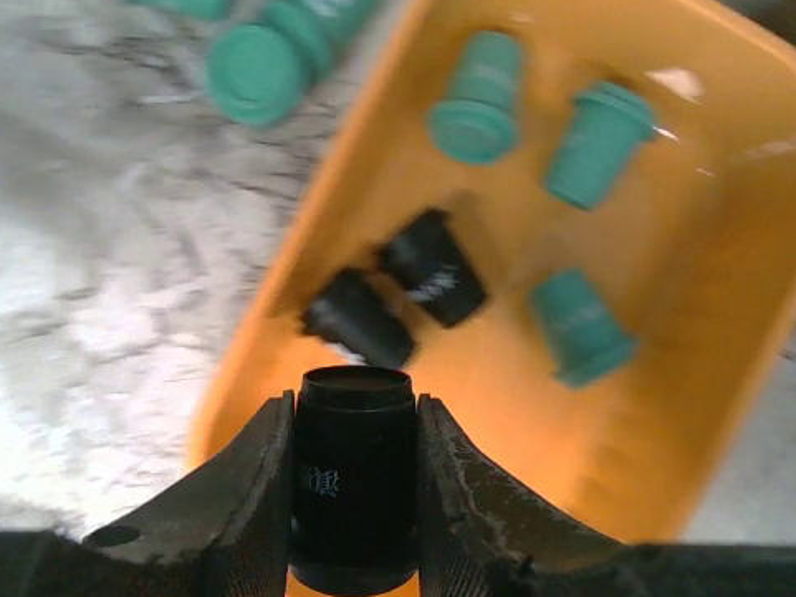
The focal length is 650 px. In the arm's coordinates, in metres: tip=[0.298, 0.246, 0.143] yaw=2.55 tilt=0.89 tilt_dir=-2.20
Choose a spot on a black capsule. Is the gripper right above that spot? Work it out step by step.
Black capsule: pixel (353, 477)
Going straight down, the gripper lands at: (341, 416)
Error right in the image ≈ 0.003 m
Error up in the image ≈ -0.009 m
Image right, in the arm's axes = (cos(yaw), sin(yaw)) = (cos(2.55), sin(2.55)) = (-0.830, 0.558)
Image up, in the arm's axes = (-sin(yaw), cos(yaw)) = (-0.558, -0.830)
Move = error right × image right + error up × image up = 0.003 × (-0.830, 0.558) + (-0.009) × (-0.558, -0.830) = (0.003, 0.009) m
New position = tip + move = (0.298, 0.246) + (0.003, 0.009) = (0.301, 0.255) m
Length of the move = √(0.003² + 0.009²) = 0.009 m
Lined up (within 0.02 m)? 0.009 < 0.02, so yes
